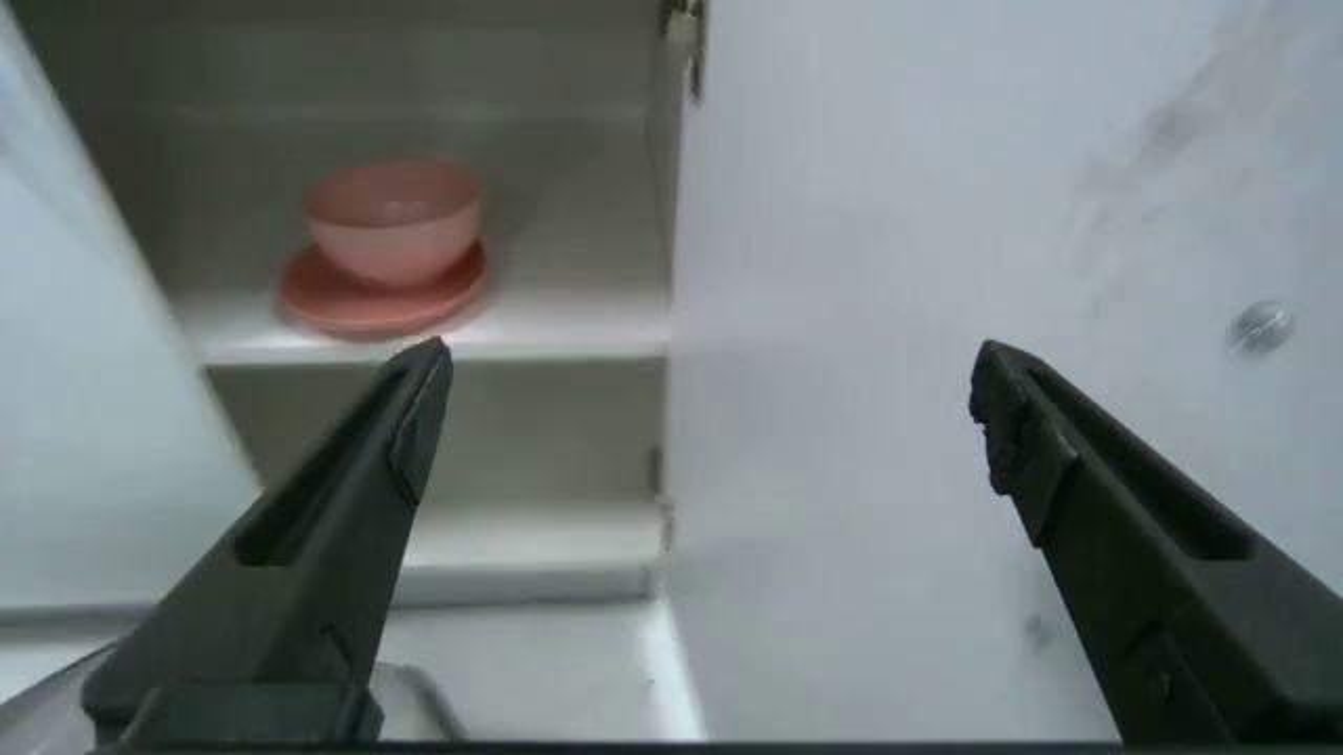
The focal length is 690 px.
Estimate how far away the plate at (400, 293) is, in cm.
54.6
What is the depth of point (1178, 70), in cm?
12.2
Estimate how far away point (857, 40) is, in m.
0.222
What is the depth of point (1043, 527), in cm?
10.0
